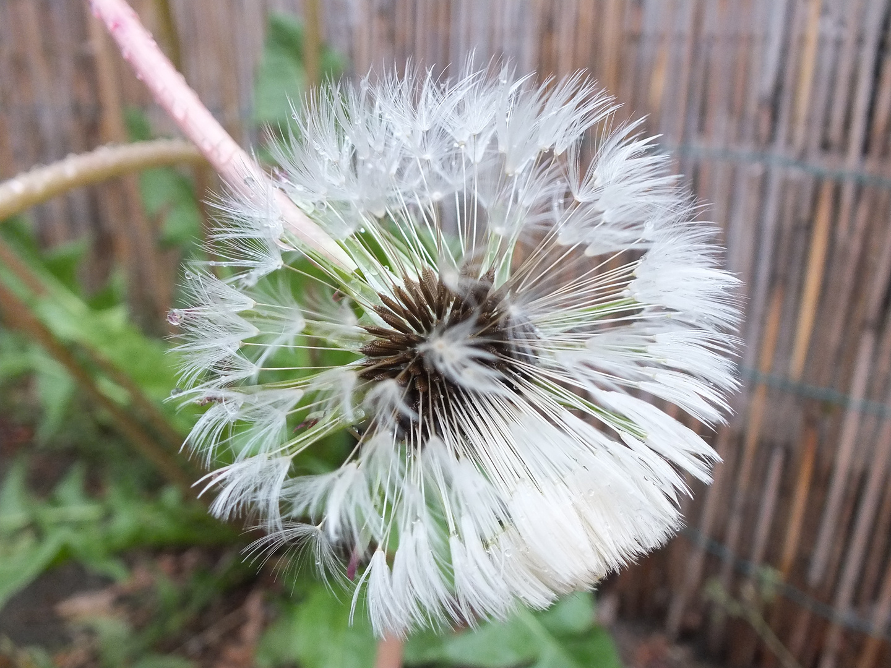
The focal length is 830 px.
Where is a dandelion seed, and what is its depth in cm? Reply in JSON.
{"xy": [464, 344], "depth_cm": 6.6}
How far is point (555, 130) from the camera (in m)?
0.071
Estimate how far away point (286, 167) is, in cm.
6.9
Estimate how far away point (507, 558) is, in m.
0.062
